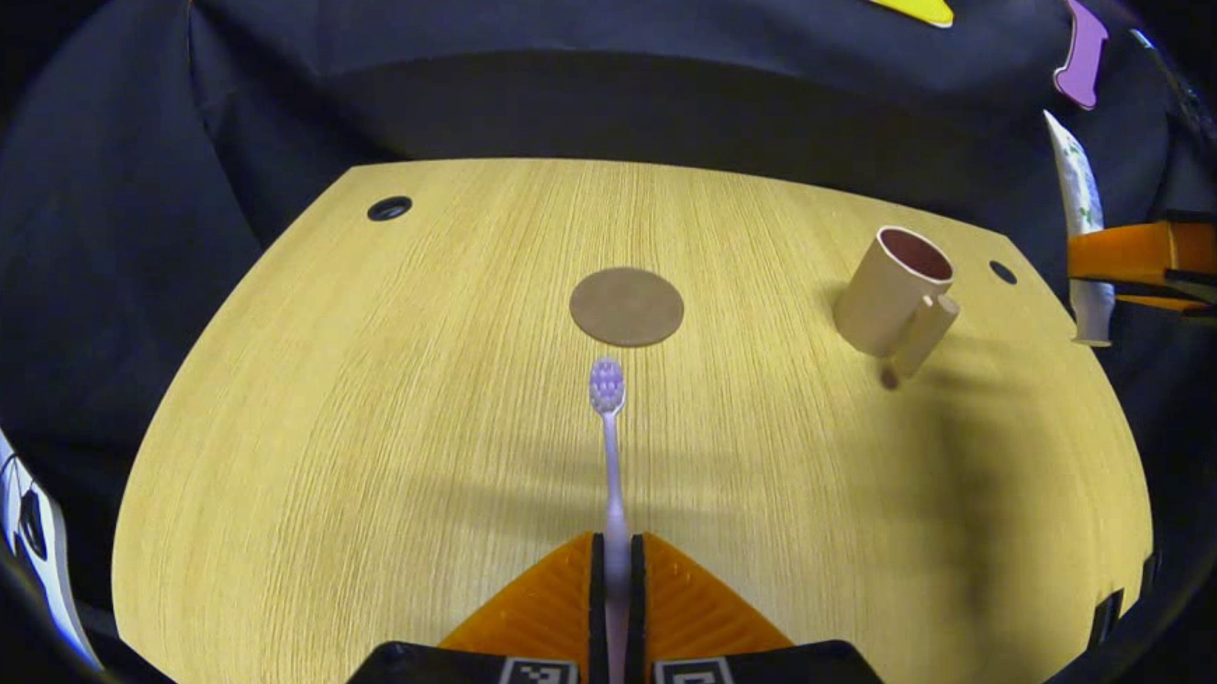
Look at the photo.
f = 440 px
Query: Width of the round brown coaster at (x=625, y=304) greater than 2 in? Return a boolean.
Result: True
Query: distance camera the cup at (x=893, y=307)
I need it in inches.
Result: 11.2 in
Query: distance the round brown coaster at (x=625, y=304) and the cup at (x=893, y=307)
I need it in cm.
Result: 20.4 cm
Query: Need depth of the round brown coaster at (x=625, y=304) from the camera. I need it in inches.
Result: 13.1 in
